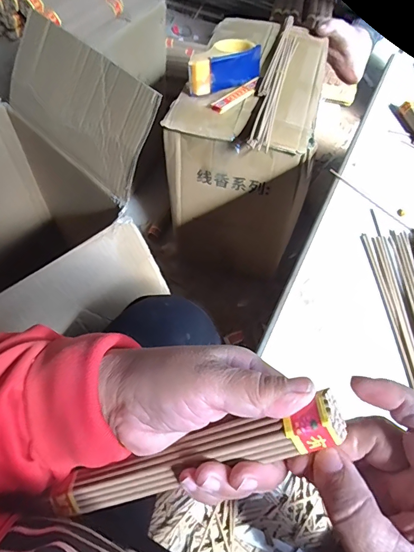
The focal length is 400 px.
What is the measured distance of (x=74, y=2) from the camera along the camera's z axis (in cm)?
75.8

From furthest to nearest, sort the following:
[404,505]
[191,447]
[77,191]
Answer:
[77,191], [191,447], [404,505]

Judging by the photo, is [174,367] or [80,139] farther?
[80,139]

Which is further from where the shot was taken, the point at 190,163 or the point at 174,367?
the point at 190,163

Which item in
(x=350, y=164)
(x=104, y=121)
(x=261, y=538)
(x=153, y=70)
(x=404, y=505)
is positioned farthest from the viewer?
(x=153, y=70)

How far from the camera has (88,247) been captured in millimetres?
536

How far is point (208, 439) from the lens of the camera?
0.213 m

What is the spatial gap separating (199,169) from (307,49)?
358 mm

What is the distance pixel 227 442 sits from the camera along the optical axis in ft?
0.676

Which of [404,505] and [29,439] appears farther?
[29,439]

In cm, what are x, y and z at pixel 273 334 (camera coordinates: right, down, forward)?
(7.6, 6.6, 45.7)

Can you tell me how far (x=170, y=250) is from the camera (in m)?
1.028

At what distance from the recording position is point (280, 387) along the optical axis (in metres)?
0.194

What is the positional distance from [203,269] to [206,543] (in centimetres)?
55.5

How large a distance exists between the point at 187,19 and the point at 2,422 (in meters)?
1.870

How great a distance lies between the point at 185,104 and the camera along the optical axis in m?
0.743

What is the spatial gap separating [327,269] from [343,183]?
0.159 m

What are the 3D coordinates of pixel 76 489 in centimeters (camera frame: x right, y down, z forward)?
(-7.9, 12.9, 24.4)

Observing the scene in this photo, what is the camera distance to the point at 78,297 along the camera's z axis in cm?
53.1

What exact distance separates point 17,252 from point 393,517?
85.9 centimetres

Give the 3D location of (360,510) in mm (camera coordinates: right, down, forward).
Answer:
(66, 101, 173)

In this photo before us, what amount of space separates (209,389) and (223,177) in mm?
634

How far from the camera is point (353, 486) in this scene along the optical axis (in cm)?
17.9
